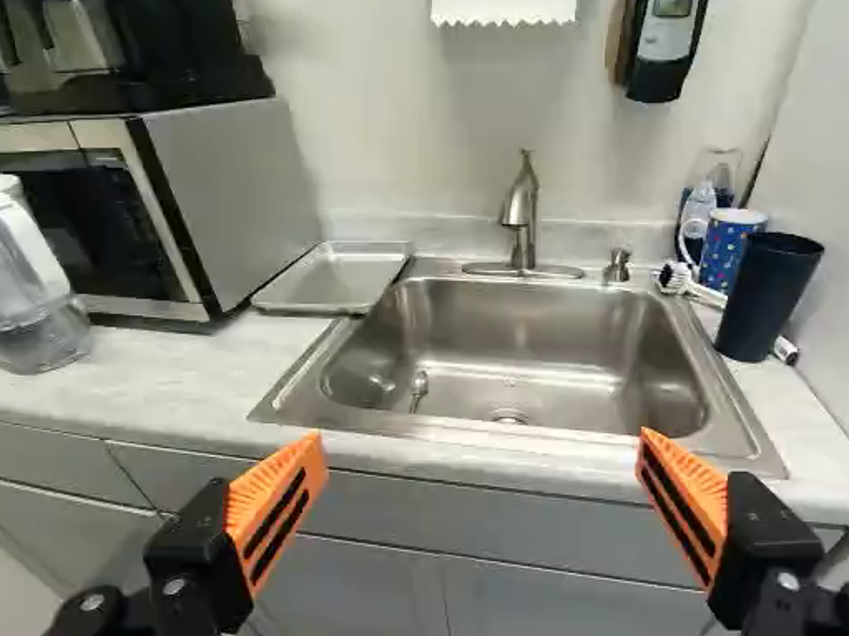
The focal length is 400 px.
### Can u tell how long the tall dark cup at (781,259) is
17.9 cm

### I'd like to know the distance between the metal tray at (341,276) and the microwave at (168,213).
32.1 cm

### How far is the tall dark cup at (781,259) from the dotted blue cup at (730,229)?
21.9 cm

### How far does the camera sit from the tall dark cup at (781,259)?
48.0 cm

